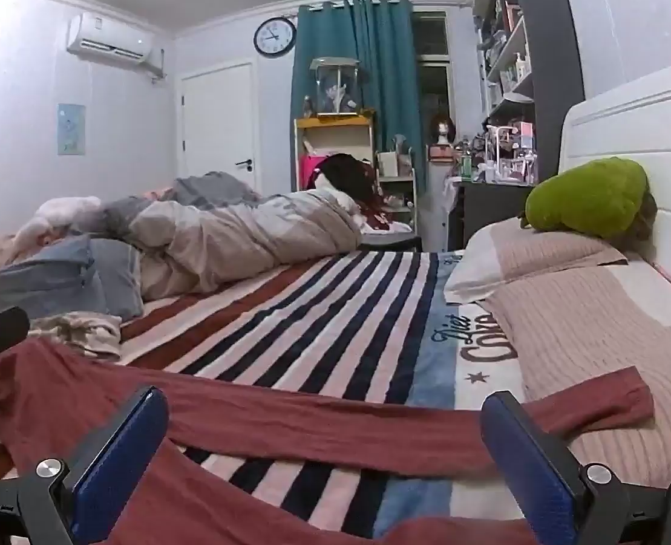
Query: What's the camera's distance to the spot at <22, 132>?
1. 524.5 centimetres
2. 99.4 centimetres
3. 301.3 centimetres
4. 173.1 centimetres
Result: 4.
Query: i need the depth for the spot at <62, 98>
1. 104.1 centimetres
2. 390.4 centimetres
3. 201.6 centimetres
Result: 3.
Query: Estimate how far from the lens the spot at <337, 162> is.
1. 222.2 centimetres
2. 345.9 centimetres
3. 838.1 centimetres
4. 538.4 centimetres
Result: 1.
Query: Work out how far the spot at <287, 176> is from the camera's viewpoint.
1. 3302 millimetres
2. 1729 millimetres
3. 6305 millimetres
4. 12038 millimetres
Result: 1.
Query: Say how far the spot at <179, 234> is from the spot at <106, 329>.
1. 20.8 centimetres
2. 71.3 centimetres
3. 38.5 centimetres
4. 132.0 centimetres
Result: 3.
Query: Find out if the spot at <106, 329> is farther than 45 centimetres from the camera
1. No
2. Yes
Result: 2.
